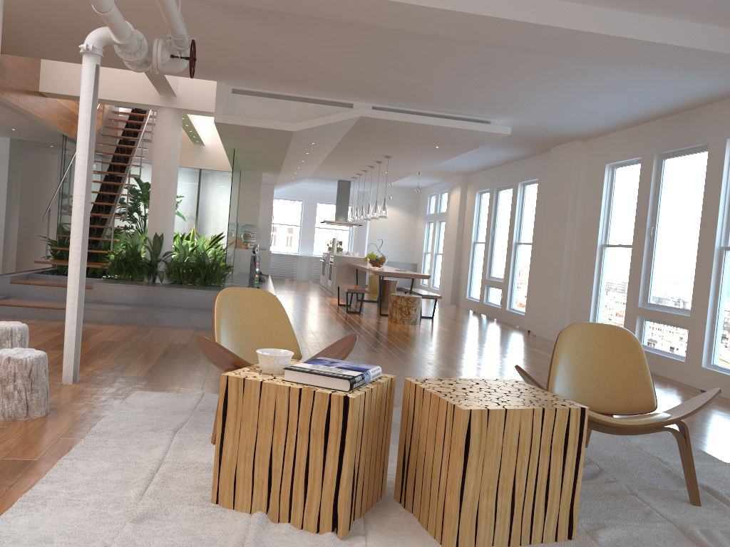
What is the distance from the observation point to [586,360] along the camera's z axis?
3.48 metres

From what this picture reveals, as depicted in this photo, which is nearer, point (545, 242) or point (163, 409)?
point (163, 409)

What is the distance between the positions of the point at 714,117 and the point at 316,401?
215 inches

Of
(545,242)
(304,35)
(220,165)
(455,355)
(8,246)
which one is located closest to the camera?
(304,35)

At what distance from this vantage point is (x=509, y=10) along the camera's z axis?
4157 millimetres

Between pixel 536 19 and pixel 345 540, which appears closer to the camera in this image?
pixel 345 540

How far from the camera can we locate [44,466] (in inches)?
106

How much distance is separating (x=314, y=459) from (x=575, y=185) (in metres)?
7.11

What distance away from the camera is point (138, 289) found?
24.1ft

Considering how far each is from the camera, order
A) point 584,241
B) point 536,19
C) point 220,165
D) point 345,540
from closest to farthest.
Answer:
point 345,540
point 536,19
point 584,241
point 220,165

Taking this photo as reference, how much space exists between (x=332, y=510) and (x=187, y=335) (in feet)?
14.8

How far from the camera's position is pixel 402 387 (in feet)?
16.0

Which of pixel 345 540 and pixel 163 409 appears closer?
pixel 345 540

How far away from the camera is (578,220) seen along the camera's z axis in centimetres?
841

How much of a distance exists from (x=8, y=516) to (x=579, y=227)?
754cm

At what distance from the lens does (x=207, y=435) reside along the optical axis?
324cm

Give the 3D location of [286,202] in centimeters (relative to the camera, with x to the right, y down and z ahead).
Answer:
(-210, -191, 1705)

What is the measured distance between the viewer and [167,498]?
2.46 m

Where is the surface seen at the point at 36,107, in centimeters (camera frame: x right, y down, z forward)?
(-394, -199, 757)

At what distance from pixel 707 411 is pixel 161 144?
6.59m

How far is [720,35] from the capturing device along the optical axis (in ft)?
14.5

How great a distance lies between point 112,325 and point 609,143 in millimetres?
6177

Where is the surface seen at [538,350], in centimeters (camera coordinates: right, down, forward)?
(208, 92, 758)
